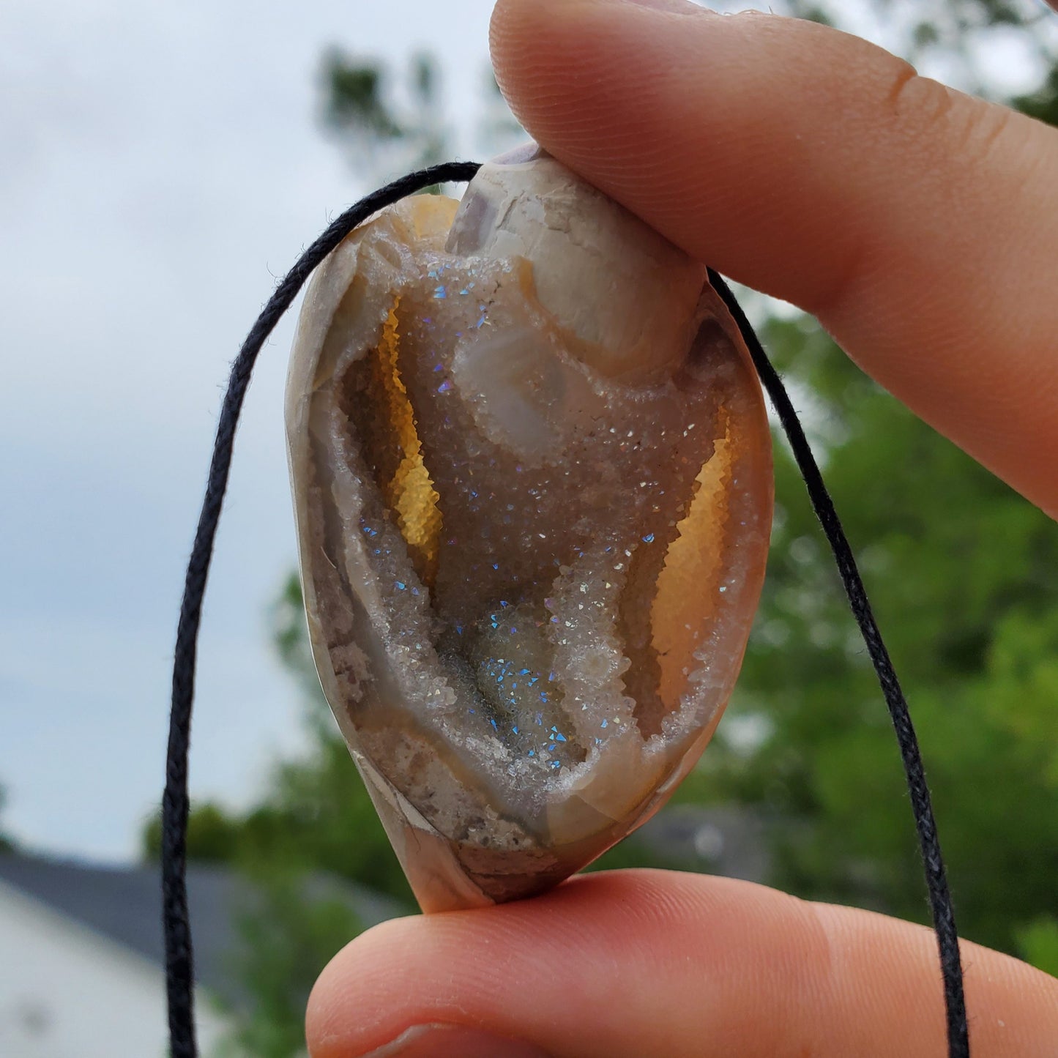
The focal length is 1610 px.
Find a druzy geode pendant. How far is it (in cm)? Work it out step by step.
Pixel: (525, 522)
Endpoints: (520, 157), (525, 892)
Span in pixels = √((525 - 520)² + (892 - 157)²) = 735 px
Actual span ≈ 4.2 cm
Distance from the camera = focal length × actual span / span in pixels = 1610 × 4.2 / 735 = 9.2 cm
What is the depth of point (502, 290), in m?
0.090
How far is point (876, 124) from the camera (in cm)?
8.8
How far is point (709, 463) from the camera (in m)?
0.096
